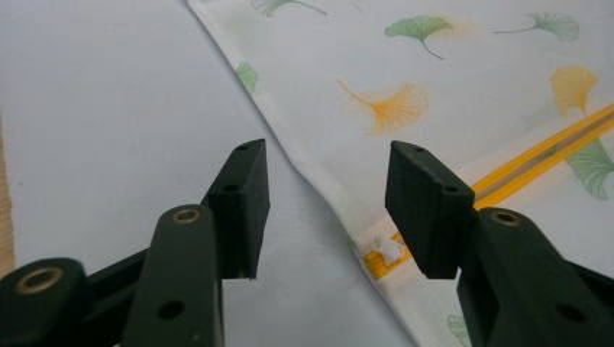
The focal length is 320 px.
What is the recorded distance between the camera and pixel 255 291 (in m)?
0.142

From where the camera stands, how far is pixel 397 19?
26.2 centimetres

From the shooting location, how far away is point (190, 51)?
220 mm

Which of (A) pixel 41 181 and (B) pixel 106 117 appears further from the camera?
(B) pixel 106 117

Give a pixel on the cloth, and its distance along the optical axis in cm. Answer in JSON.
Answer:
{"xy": [436, 87], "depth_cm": 22.1}

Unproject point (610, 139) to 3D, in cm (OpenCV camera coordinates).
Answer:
(20.1, -2.3, 20.7)

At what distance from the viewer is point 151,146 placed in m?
0.177

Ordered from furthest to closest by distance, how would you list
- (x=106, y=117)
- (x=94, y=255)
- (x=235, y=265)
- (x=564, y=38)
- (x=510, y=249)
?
(x=564, y=38) → (x=106, y=117) → (x=94, y=255) → (x=235, y=265) → (x=510, y=249)

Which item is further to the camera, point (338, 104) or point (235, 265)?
point (338, 104)

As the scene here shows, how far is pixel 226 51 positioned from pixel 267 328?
0.181 meters

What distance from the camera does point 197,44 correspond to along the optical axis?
225mm

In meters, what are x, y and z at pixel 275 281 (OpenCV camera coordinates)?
(-0.015, 0.050, 0.146)

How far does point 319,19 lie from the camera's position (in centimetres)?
25.2

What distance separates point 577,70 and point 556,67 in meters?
0.017

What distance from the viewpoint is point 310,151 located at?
0.610 ft

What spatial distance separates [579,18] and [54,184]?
43.6 centimetres

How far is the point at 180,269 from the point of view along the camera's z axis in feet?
0.194

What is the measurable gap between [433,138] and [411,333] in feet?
0.382
